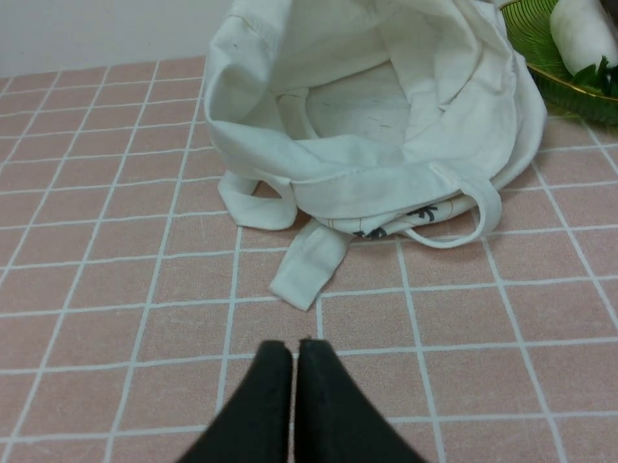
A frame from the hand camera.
1. The white radish located at <582, 32>: less than 30 inches from camera?
yes
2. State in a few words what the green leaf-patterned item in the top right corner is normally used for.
Holding or serving food
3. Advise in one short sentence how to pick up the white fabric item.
Pinch a strap or a raised fold of the fabric and lift gently.
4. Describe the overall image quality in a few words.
Slightly soft and grainy, evenly lit
